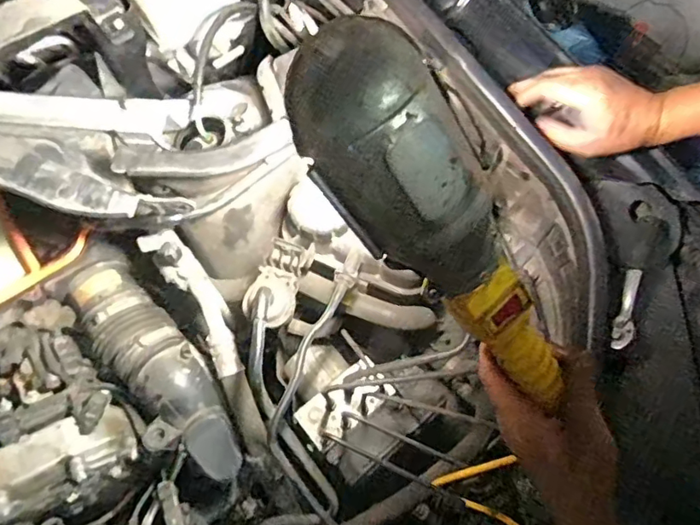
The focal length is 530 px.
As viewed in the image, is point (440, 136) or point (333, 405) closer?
point (440, 136)

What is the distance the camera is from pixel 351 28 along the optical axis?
0.843 feet

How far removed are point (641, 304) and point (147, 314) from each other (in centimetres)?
50.4

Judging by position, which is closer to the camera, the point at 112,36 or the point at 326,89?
the point at 326,89

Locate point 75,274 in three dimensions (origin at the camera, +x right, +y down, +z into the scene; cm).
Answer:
(-29.2, 1.3, 56.5)

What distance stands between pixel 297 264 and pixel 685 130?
1.275 ft

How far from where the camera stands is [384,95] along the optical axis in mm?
250

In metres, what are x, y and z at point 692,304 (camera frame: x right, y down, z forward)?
(0.331, 0.041, 0.513)

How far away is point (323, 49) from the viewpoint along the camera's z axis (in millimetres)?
253

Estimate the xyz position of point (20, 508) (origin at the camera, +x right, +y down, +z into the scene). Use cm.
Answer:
(-29.7, 22.2, 48.0)

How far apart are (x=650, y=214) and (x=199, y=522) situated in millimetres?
576

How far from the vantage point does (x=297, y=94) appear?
25.8 cm

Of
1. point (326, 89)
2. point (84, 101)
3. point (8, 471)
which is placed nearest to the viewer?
point (326, 89)

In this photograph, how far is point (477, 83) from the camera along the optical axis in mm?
545

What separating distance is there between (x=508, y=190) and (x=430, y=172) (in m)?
0.38

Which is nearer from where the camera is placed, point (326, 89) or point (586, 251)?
point (326, 89)

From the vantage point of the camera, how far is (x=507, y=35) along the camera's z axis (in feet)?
2.03

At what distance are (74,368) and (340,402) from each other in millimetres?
283

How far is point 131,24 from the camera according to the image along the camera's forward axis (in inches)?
22.60

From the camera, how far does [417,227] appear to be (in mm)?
282

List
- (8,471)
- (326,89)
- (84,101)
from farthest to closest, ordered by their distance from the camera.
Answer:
1. (84,101)
2. (8,471)
3. (326,89)

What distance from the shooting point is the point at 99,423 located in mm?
545

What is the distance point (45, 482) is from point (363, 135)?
1.556ft
